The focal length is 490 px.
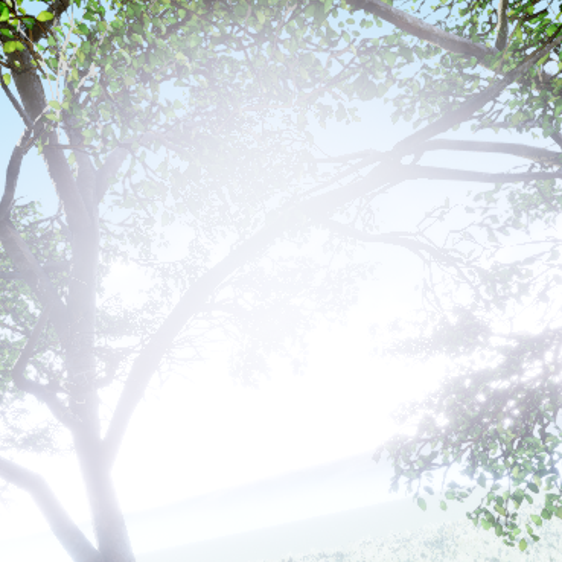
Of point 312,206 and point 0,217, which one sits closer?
point 312,206

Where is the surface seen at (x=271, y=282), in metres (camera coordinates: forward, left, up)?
(8.80, 0.18, -0.07)

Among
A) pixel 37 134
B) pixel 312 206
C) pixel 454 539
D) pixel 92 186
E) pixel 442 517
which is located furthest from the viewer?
pixel 442 517

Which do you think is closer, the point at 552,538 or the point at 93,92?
the point at 93,92

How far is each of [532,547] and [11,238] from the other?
1071 inches

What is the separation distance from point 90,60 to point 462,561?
92.2 ft

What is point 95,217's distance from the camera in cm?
763

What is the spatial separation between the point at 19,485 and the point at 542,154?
10.3m

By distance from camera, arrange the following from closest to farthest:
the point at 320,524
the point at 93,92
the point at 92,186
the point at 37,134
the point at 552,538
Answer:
the point at 93,92
the point at 37,134
the point at 92,186
the point at 552,538
the point at 320,524

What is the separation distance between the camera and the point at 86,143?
5829 millimetres

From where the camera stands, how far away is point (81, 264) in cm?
736

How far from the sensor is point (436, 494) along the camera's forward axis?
68913 mm

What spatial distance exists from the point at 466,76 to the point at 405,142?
2.25 metres

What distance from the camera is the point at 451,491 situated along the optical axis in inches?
228

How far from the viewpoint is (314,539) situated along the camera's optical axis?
46789 millimetres

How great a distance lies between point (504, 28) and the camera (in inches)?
322

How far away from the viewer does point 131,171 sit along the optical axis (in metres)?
5.51

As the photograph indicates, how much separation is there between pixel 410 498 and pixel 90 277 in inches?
2912

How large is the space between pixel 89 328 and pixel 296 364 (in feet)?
13.6

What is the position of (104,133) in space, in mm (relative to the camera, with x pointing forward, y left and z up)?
(5291, 1875, 1532)

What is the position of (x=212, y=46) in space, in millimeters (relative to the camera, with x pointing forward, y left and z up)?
(9528, 1294, 4319)

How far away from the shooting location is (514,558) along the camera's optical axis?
74.5ft
